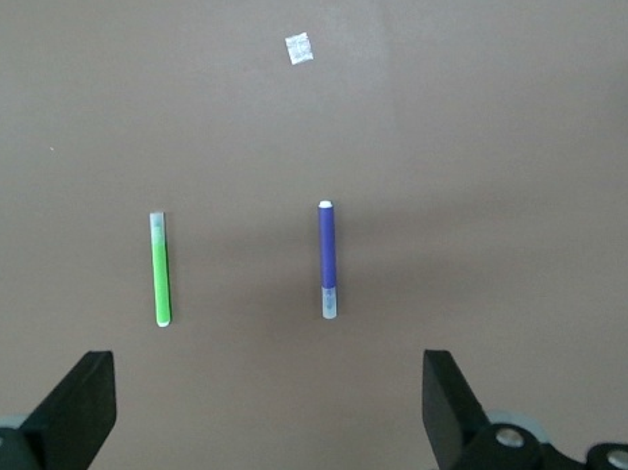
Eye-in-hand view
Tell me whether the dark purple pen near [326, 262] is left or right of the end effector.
right
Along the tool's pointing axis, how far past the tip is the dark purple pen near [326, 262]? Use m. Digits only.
0.412
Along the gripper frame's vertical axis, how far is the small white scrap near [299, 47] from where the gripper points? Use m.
up by 0.153
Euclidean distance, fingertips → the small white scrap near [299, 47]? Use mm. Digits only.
443
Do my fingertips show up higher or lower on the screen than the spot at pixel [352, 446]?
higher
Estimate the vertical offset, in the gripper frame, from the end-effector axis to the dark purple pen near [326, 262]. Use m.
down by 0.082
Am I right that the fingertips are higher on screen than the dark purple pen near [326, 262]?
no
